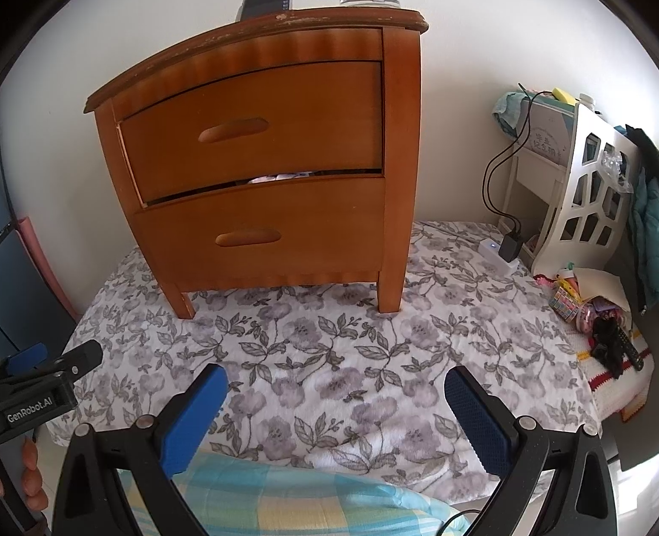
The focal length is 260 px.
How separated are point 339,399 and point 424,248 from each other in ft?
1.445

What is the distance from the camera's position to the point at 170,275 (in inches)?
16.90

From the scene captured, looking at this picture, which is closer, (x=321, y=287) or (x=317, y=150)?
(x=317, y=150)

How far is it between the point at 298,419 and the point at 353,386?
100 millimetres

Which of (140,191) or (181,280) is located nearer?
(140,191)

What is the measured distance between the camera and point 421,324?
45.7cm

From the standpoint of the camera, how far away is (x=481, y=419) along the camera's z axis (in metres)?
0.070

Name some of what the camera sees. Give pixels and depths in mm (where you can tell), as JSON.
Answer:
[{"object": "white charger box", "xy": [493, 255], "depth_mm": 568}, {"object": "white chair", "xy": [585, 188]}]

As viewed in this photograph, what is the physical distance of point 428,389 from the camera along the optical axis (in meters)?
0.356

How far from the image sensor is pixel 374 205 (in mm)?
348

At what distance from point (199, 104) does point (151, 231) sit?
0.226 meters

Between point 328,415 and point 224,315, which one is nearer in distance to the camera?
point 328,415

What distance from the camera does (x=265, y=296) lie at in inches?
21.54

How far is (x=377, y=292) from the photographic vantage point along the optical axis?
46.9 centimetres

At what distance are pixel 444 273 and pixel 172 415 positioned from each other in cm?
59.2

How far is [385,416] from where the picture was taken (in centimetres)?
33.0

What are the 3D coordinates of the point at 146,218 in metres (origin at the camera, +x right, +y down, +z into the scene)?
(-0.306, -0.089, 0.355)

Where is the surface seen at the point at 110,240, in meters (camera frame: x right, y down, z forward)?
(-0.925, -0.142, 0.814)
